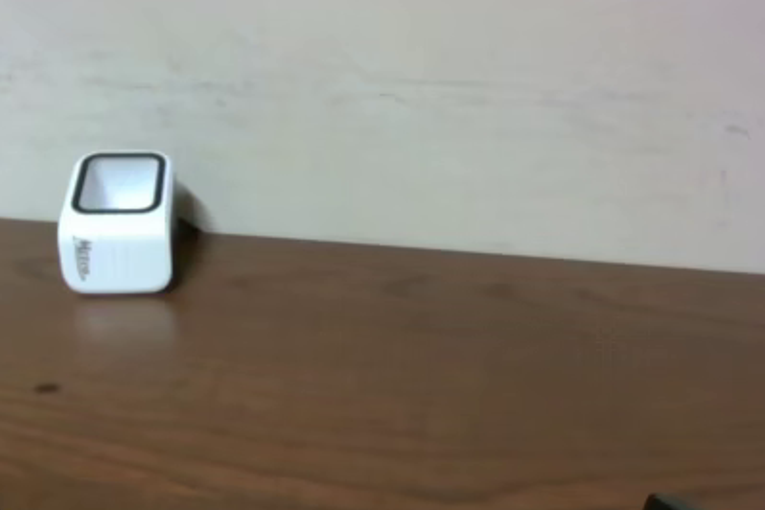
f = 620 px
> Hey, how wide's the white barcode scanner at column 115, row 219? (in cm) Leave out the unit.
8.6
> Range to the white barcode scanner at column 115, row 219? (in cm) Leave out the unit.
48.0
